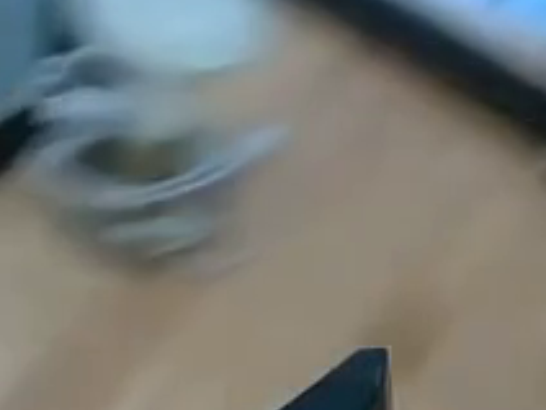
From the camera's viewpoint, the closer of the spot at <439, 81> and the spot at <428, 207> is the spot at <428, 207>.
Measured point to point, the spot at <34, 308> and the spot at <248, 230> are 145 mm apart.
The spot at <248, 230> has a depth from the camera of 581 mm.
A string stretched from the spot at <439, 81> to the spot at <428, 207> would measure 162 mm.
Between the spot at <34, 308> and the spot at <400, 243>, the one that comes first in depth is the spot at <34, 308>.
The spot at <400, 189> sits 644 mm from the camera.
